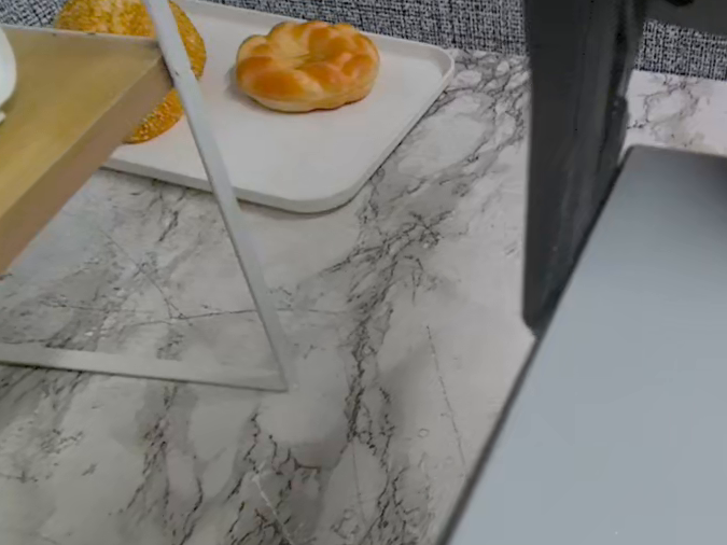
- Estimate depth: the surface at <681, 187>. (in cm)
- The depth is 12.5 cm.
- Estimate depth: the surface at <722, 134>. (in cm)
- The depth is 52.1 cm.
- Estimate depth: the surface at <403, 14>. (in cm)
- The depth is 73.7 cm.
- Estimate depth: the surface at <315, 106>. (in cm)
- The depth is 59.1 cm.
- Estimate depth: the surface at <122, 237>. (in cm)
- The depth is 51.0 cm.
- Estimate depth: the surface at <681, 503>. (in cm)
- The depth is 6.9 cm.
